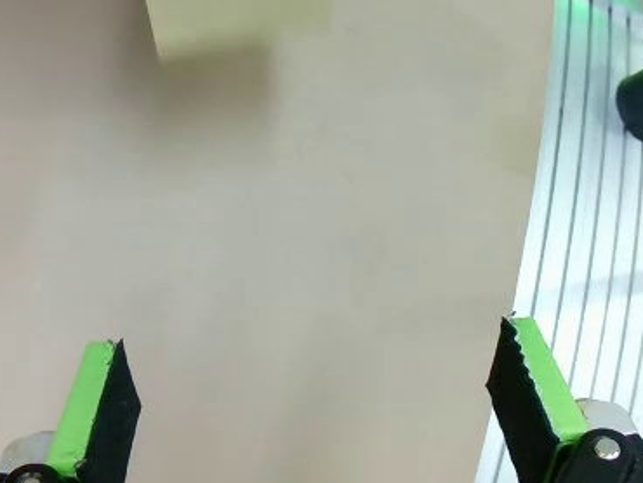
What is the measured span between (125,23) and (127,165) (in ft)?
0.32

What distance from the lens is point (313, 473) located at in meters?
0.36

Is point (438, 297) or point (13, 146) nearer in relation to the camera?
point (13, 146)

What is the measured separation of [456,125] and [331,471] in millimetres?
244

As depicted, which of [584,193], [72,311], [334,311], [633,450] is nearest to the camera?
[633,450]

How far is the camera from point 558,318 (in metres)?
0.58

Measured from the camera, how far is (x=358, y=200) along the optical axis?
1.316 feet

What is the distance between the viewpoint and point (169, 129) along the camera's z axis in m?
0.38

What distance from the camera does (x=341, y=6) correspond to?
1.388 feet

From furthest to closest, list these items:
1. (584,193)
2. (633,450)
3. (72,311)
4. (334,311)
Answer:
(584,193) > (334,311) > (72,311) > (633,450)

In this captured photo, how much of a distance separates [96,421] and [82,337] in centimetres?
25.3

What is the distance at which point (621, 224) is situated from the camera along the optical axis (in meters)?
0.62

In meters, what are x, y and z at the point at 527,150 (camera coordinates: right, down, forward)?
(0.151, -0.064, 0.441)

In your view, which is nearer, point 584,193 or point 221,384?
point 221,384

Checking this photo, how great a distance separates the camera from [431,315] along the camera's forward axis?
1.314 ft

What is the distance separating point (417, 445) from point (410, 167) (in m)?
0.18

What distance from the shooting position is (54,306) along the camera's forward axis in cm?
34.5

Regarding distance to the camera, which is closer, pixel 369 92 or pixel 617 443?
pixel 617 443

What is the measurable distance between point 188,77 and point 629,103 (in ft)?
1.69

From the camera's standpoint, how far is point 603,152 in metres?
0.63

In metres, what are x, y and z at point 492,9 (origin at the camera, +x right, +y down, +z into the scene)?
(0.136, -0.178, 0.456)

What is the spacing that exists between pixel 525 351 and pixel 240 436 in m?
0.26

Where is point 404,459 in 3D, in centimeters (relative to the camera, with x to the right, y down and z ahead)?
(5.3, 13.7, 38.0)
